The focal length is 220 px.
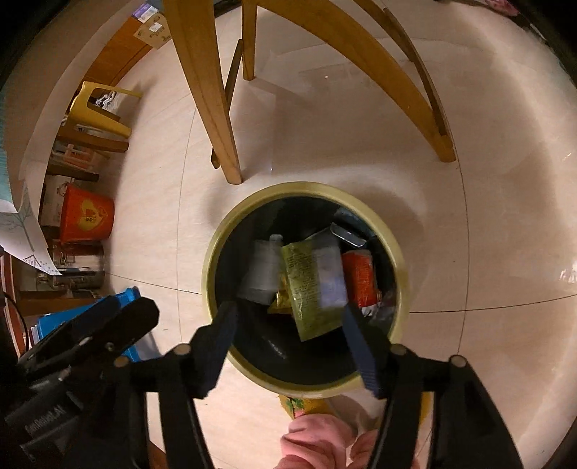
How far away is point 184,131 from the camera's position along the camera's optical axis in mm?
660

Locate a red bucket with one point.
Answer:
(84,216)

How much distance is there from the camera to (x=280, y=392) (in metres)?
0.21

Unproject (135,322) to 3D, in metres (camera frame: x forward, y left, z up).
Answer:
(0.086, 0.077, -0.037)

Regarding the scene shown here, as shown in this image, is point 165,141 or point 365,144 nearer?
point 365,144

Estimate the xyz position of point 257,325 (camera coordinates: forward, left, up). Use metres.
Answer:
(0.322, 0.049, -0.118)

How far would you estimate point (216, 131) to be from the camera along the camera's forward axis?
280 millimetres

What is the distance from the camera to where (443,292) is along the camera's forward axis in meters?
0.36

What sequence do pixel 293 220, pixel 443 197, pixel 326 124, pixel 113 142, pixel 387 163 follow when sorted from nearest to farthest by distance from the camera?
pixel 293 220 → pixel 443 197 → pixel 387 163 → pixel 326 124 → pixel 113 142

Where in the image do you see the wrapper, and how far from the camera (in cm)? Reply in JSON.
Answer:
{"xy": [309, 288], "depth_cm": 33.8}

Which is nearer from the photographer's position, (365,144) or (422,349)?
(422,349)

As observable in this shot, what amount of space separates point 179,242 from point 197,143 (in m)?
0.33

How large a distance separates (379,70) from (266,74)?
54.4 centimetres

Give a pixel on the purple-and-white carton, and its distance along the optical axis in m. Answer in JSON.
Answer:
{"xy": [330, 277], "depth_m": 0.325}

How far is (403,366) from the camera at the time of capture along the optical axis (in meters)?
0.07

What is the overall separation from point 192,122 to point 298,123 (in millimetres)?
432

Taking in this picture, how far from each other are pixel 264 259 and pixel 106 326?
282mm

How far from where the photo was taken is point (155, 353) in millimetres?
703

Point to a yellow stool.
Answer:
[82,110]

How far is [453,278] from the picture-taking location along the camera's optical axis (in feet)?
1.16

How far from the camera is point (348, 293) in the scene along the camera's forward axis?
0.32 meters
